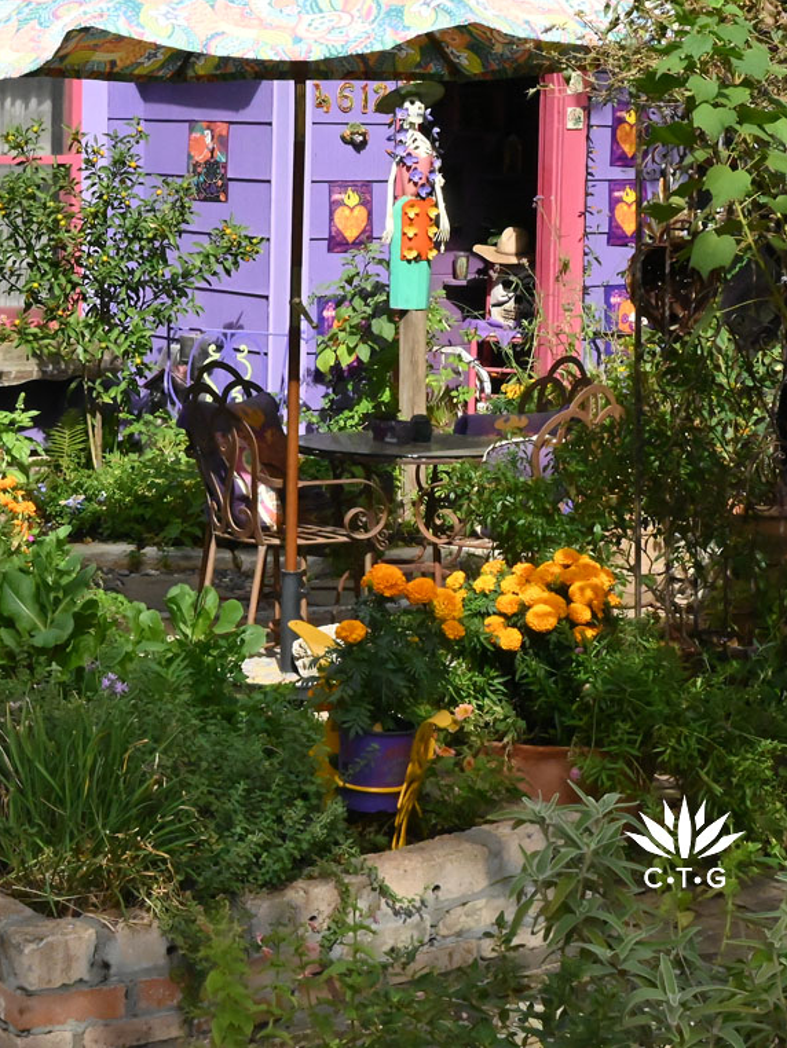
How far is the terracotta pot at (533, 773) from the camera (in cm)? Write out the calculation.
Opposite edges: (490, 749), (570, 754)
Real size ≈ 20.9 cm
Size in the image = √((570 - 490)² + (754 - 749)²) = 80 px
Focal length ≈ 1930 px
Distance from the camera = focal length × real size / size in the image = 1930 × 20.9 / 80 = 504.2 cm
